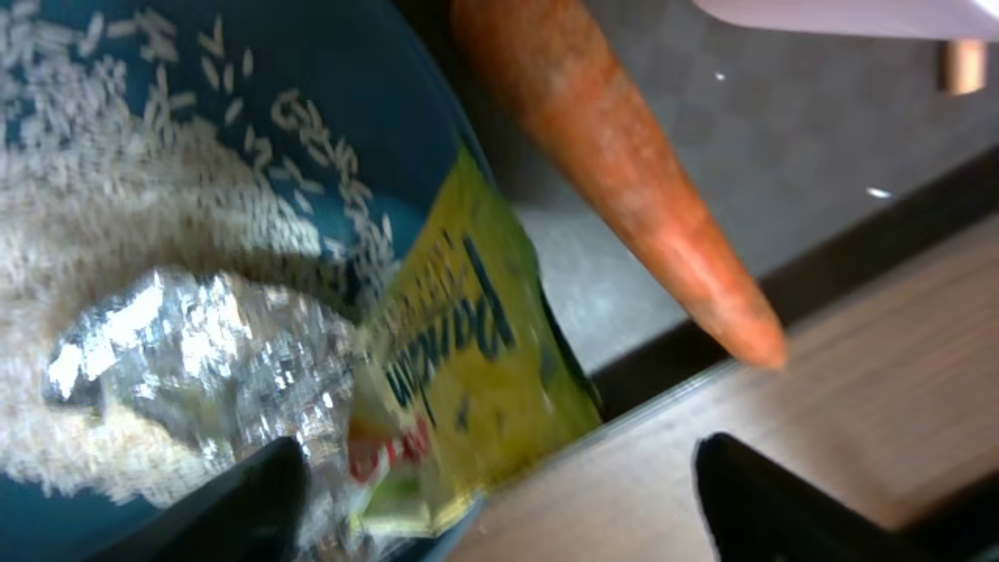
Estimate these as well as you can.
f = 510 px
What move in the gripper's own frame would carry the fingertips to the carrot at (533, 41) (centimetres)? Digits only. Use signs: + is right and down and forward.
(+0.7, -7.1, +5.0)
